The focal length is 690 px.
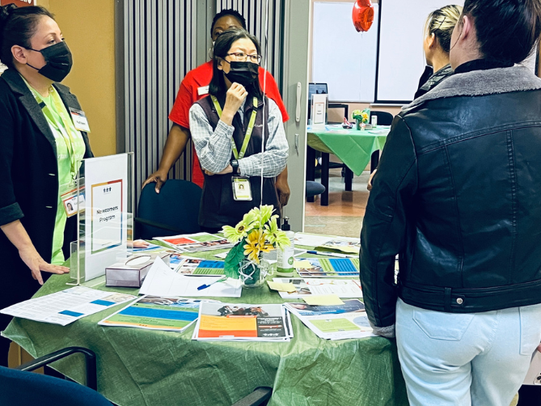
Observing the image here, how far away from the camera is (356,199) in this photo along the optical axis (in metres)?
8.77

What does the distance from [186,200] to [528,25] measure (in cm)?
230

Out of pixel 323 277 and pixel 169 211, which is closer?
pixel 323 277

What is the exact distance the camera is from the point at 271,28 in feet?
15.2

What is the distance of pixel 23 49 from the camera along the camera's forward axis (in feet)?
7.66

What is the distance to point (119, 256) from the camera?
2.34m

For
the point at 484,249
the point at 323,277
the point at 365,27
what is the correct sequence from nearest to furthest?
the point at 484,249, the point at 323,277, the point at 365,27

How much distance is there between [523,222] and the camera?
58.3 inches

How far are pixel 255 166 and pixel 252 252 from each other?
101cm

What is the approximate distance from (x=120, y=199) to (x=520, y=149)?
4.31ft

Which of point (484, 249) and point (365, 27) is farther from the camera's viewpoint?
point (365, 27)

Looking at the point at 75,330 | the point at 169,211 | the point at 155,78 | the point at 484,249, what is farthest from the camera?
the point at 155,78

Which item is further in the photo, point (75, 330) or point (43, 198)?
point (43, 198)

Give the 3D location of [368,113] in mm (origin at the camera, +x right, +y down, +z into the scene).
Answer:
(1177, -1073, 8278)

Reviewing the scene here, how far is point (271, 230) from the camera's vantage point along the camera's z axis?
81.8 inches

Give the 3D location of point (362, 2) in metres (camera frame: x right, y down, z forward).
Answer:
(1.17, -2.54, 8.75)

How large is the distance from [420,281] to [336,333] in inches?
12.1

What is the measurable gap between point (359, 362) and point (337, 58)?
9.59 metres

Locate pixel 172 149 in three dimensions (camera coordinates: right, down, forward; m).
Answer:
(-0.59, -0.32, 4.17)

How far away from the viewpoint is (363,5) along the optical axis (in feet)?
28.7

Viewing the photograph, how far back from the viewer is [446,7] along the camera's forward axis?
2.52 m

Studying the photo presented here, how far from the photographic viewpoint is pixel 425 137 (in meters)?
1.46

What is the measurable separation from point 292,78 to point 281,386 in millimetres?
3293
